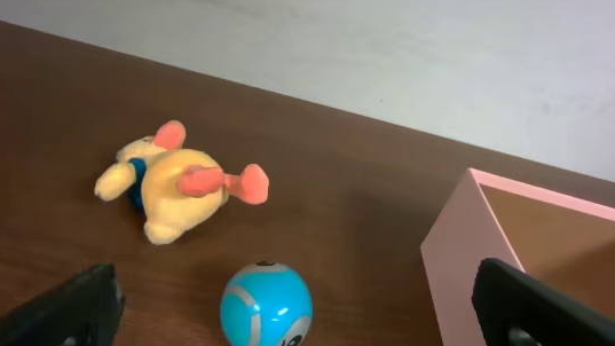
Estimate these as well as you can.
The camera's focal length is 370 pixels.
After rotating the image 180 degrees, would the blue ball be shown higher than the yellow plush toy?
Yes.
If objects were handed over in order from the top of the image to the bottom, which of the blue ball or the yellow plush toy would be handed over last?
The blue ball.
